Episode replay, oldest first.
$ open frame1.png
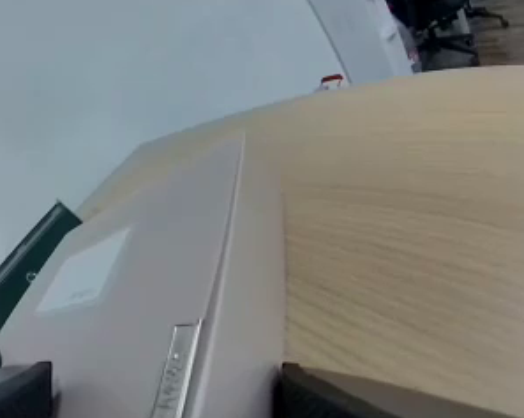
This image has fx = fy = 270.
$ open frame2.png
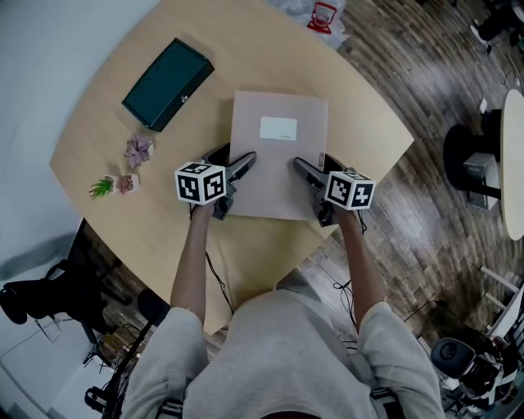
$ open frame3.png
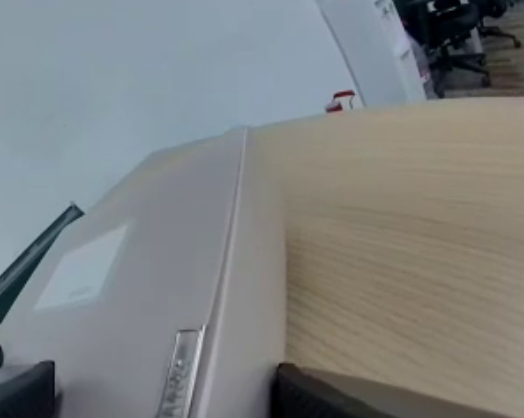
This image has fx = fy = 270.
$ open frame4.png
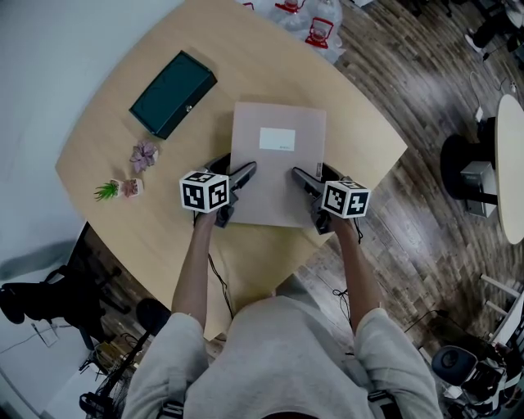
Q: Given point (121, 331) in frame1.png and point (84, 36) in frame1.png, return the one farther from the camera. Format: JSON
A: {"answer": "point (84, 36) in frame1.png"}
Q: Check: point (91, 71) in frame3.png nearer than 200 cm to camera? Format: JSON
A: {"answer": true}
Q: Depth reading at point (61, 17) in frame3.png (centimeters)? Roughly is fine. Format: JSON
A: {"answer_cm": 59}
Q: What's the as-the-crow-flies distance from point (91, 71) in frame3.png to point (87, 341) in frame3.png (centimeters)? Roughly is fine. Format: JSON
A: {"answer_cm": 90}
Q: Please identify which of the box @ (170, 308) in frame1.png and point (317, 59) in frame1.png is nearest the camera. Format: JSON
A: {"answer": "box @ (170, 308) in frame1.png"}
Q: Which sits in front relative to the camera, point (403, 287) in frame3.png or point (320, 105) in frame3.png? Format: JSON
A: {"answer": "point (403, 287) in frame3.png"}
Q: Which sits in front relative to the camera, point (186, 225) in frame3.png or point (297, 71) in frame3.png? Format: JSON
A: {"answer": "point (186, 225) in frame3.png"}
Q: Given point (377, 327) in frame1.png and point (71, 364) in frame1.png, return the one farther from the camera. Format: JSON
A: {"answer": "point (377, 327) in frame1.png"}
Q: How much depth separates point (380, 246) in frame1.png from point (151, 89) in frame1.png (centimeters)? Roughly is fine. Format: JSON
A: {"answer_cm": 68}
